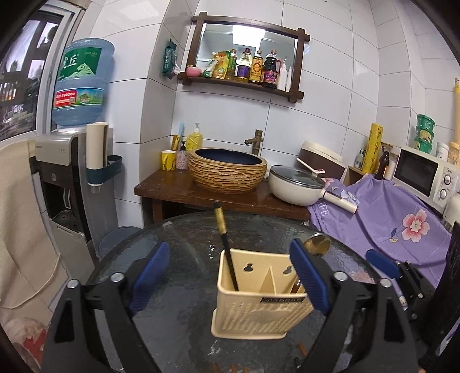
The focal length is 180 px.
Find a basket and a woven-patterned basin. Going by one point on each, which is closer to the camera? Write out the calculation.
Basket: at (261, 311), depth ≈ 17.7 cm
Woven-patterned basin: at (216, 169), depth ≈ 69.9 cm
Compare the depths: 17.7 < 69.9
Closer to the camera: basket
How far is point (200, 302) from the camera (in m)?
0.288
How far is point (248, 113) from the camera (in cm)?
100.4
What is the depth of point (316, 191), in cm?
70.3
